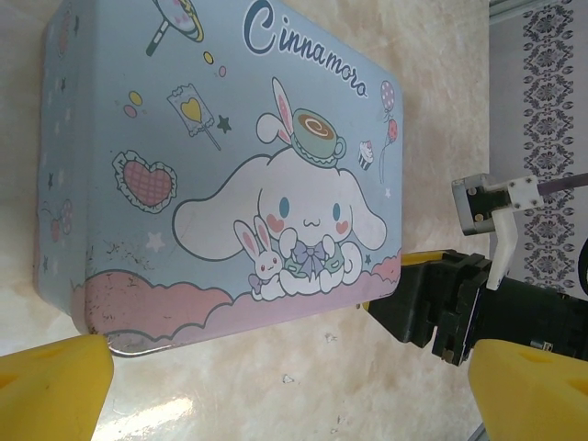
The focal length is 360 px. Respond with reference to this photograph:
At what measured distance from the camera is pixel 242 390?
0.22 metres

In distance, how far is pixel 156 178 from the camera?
4.17 inches

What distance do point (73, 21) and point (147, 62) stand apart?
0.03 m

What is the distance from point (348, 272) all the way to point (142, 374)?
114 mm

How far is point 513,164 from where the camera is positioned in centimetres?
65.2

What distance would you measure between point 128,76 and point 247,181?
5.0cm

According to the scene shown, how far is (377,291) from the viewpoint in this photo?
0.20 m

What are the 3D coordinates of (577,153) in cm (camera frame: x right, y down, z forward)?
(47.8, -11.5, 59.0)

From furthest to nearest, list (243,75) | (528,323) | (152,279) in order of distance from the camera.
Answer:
(528,323), (243,75), (152,279)

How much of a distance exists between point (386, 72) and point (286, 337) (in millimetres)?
181

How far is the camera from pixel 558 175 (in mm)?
606

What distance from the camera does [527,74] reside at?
0.64m

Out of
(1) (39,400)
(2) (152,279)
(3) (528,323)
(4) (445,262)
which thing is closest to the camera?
(1) (39,400)

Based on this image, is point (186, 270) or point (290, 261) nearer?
point (186, 270)

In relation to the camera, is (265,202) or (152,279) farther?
(265,202)

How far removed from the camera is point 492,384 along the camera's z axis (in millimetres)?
85

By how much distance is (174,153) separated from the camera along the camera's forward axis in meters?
0.11

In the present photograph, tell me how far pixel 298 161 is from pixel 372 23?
0.26 metres

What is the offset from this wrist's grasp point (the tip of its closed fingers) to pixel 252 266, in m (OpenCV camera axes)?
(-0.014, -0.018, 0.039)

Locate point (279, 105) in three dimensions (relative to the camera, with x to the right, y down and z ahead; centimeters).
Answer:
(-0.3, -4.7, 14.2)

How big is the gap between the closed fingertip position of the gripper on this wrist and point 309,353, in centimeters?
18.7

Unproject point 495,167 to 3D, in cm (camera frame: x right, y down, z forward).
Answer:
(39.0, -10.5, 67.2)

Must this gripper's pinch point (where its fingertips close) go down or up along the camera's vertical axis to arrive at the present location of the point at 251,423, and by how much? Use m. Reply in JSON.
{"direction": "down", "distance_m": 0.092}

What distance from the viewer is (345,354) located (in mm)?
302

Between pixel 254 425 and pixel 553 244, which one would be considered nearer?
pixel 254 425

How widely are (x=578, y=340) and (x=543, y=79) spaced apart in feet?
1.94

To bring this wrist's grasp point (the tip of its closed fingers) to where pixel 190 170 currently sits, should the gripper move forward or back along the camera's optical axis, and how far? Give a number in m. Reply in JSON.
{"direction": "forward", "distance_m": 0.020}
